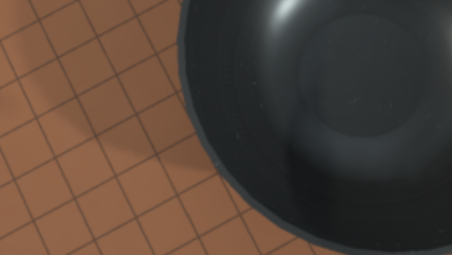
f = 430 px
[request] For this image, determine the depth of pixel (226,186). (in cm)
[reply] 23.2
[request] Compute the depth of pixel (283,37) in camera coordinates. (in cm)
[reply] 22.8
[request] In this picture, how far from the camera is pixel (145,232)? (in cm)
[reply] 23.5
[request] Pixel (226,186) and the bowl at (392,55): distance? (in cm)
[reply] 11.3
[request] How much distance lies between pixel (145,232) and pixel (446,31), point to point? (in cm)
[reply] 19.1
